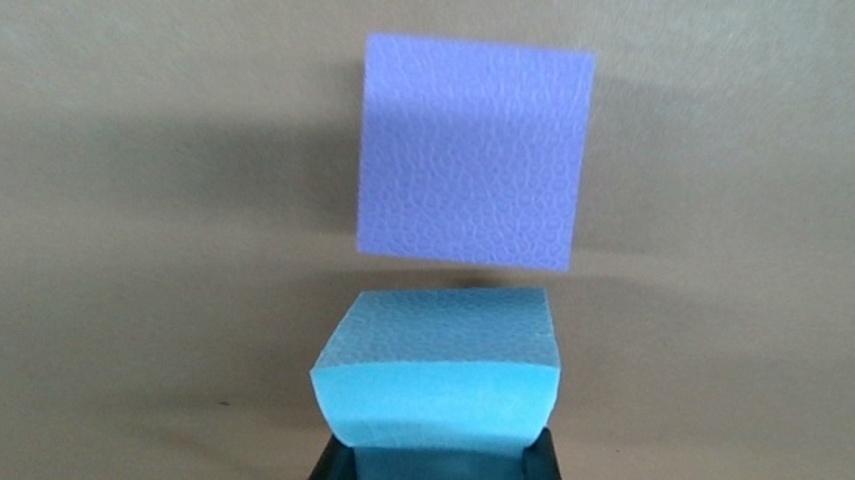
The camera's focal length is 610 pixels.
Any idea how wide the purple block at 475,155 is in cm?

5.7

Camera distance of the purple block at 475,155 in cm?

15.8

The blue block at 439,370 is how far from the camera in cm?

14.7

